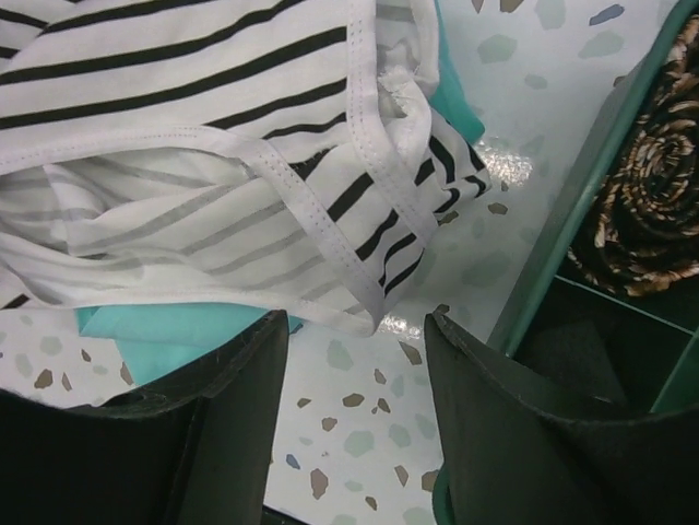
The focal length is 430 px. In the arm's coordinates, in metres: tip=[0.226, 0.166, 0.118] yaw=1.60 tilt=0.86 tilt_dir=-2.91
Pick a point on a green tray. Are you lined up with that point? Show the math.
Green tray: at (656, 360)
Spot straight below the gripper: (366, 312)
Offset right in the picture ≈ 0.112 m
Offset up in the picture ≈ -0.019 m
Picture right, in the arm's axes = (cos(yaw), sin(yaw)) = (cos(1.60), sin(1.60)) = (-0.029, 1.000)
Picture up, in the arm's axes = (-sin(yaw), cos(yaw)) = (-1.000, -0.029)
Move = offset right × picture right + offset up × picture up = 0.112 × (-0.029, 1.000) + (-0.019) × (-1.000, -0.029) = (0.016, 0.113) m
Goal = tip + move = (0.226, 0.166) + (0.016, 0.113) = (0.242, 0.279) m
Length of the move = √(0.016² + 0.113²) = 0.114 m
Lined up (within 0.02 m)? 0.114 ≥ 0.02, so no
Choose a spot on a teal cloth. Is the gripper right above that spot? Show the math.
Teal cloth: at (158, 338)
Spot straight below the gripper: (366, 312)
Offset right in the picture ≈ -0.133 m
Offset up in the picture ≈ -0.026 m
Picture right, in the arm's axes = (cos(yaw), sin(yaw)) = (cos(1.60), sin(1.60)) = (-0.029, 1.000)
Picture up, in the arm's axes = (-sin(yaw), cos(yaw)) = (-1.000, -0.029)
Move = offset right × picture right + offset up × picture up = -0.133 × (-0.029, 1.000) + (-0.026) × (-1.000, -0.029) = (0.030, -0.132) m
Goal = tip + move = (0.226, 0.166) + (0.030, -0.132) = (0.256, 0.034) m
Length of the move = √(0.030² + (-0.132)²) = 0.135 m
Lined up (within 0.02 m)? 0.135 ≥ 0.02, so no
